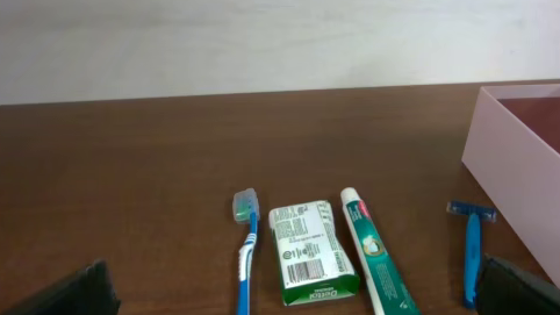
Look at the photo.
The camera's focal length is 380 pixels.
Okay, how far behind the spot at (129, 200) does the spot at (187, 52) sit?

19.3 cm

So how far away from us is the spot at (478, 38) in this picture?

59.3 cm

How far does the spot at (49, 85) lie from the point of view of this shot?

62.0 cm

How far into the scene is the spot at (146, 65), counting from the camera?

60.7 cm

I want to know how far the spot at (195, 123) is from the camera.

54.7 cm

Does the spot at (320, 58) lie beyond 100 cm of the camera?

no

